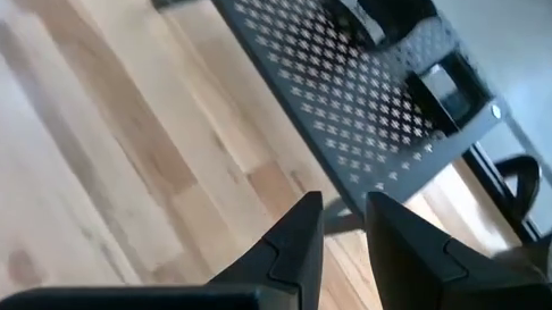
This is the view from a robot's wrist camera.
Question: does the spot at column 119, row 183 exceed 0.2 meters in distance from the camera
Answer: yes

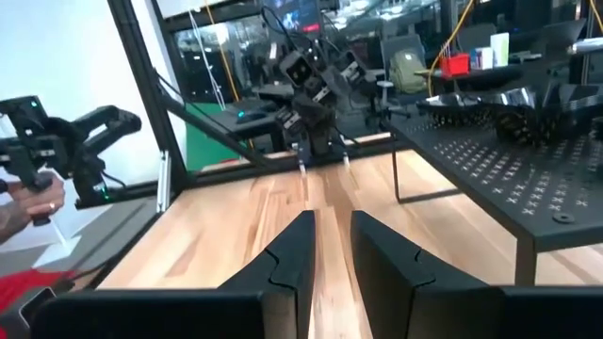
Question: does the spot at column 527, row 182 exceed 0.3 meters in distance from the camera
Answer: no

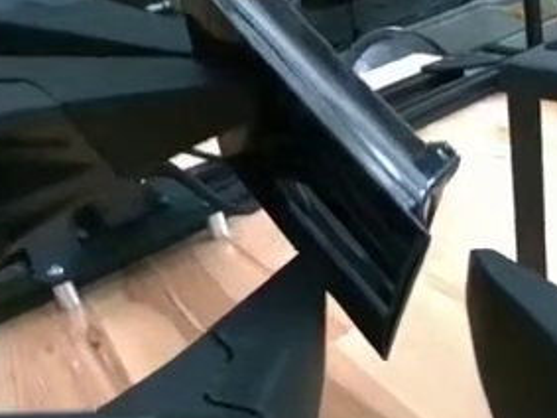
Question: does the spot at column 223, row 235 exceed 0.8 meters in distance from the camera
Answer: no

